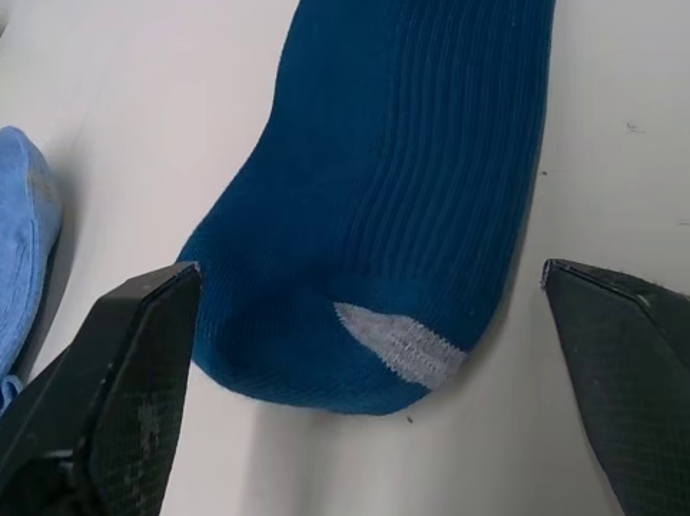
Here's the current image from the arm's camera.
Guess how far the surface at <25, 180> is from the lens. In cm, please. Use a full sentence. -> The z-distance from the camera to the surface at <25, 180> is 20.7cm.
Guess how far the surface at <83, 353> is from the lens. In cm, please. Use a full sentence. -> The z-distance from the camera to the surface at <83, 353> is 6.6cm.
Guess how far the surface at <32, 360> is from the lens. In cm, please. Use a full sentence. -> The z-distance from the camera to the surface at <32, 360> is 20.2cm.
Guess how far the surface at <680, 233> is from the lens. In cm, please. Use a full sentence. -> The z-distance from the camera to the surface at <680, 233> is 9.7cm.
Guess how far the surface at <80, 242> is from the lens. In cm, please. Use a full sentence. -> The z-distance from the camera to the surface at <80, 242> is 21.5cm.
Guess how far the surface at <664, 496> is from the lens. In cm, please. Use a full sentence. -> The z-distance from the camera to the surface at <664, 496> is 7.1cm.
